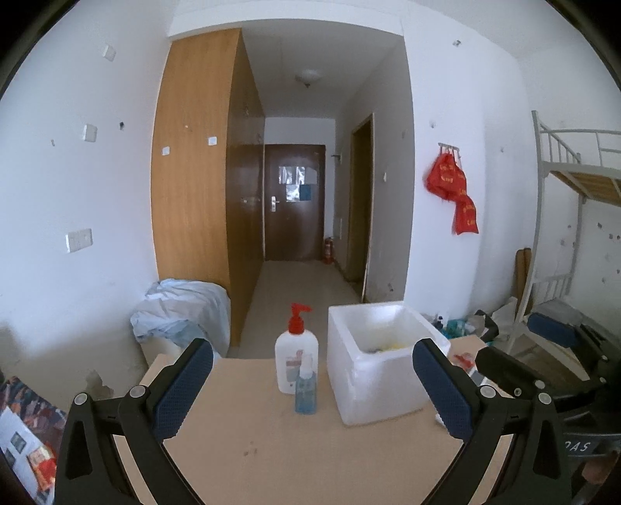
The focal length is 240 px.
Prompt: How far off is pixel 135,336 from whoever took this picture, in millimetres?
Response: Roughly 1159 millimetres.

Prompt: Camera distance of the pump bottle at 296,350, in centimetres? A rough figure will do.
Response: Approximately 40 centimetres.

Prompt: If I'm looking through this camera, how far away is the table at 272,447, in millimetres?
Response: Roughly 312 millimetres.

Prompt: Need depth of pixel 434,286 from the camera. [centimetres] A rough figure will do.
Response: Depth: 168 centimetres.

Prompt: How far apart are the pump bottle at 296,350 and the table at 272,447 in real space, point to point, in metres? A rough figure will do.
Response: Best guess: 0.18 metres.

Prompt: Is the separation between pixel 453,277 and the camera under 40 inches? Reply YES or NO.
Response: NO.

